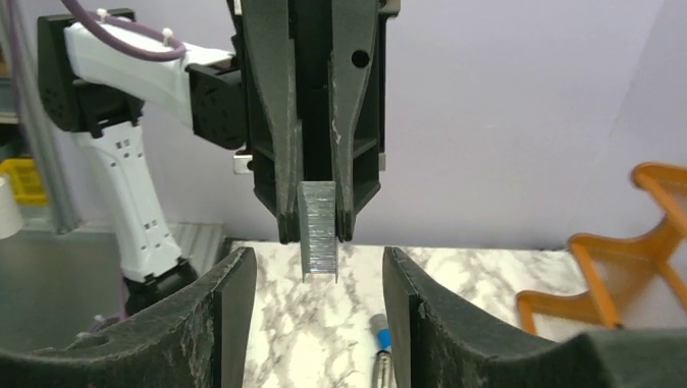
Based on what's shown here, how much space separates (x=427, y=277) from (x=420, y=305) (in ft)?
0.057

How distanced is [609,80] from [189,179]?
80.2 centimetres

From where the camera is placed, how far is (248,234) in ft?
3.021

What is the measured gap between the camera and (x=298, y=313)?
2.386ft

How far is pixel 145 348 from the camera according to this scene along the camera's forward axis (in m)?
0.065

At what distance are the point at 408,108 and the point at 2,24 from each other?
0.652 meters

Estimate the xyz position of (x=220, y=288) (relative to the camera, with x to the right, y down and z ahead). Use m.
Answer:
(-0.029, 0.022, 0.103)

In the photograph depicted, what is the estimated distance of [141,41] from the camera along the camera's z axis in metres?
0.394

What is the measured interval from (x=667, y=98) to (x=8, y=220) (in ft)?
3.856

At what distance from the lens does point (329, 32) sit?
0.668ft

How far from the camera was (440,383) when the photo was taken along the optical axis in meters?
0.069

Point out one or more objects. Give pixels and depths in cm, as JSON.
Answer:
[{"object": "channel", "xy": [378, 380], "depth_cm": 61.2}]

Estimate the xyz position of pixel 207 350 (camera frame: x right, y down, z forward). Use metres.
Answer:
(-0.029, 0.033, 0.092)

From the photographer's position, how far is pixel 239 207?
34.95 inches

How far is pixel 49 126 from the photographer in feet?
2.458

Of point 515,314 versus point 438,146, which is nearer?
point 515,314

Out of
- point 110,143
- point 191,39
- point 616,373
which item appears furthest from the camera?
point 191,39

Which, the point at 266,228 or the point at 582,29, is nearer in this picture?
the point at 582,29
